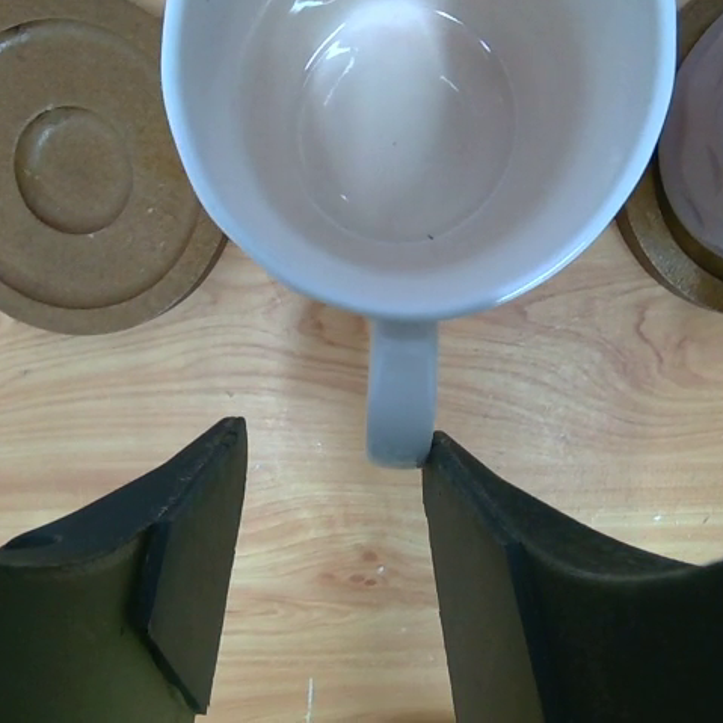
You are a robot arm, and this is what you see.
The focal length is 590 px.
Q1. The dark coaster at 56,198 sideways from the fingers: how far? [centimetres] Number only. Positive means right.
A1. -9.5

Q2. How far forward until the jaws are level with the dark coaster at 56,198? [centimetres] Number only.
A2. 8.6

